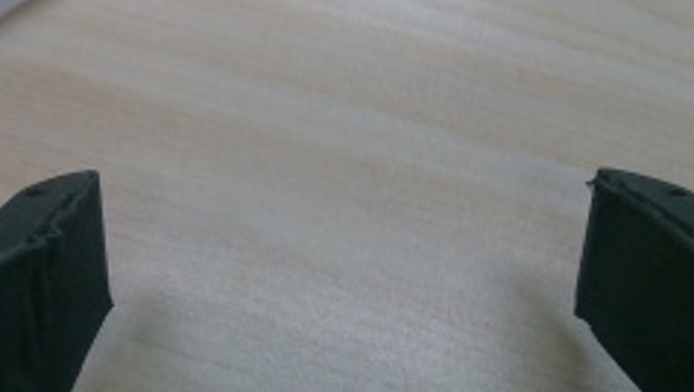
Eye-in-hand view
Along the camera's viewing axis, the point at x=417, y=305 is 12 cm out.
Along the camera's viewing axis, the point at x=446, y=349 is 11 cm out.
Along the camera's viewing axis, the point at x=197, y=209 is 12 cm out.
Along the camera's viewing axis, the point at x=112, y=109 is 13 cm out.
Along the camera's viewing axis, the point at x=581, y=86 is 14 cm out.
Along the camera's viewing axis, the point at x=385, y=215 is 12 cm out.
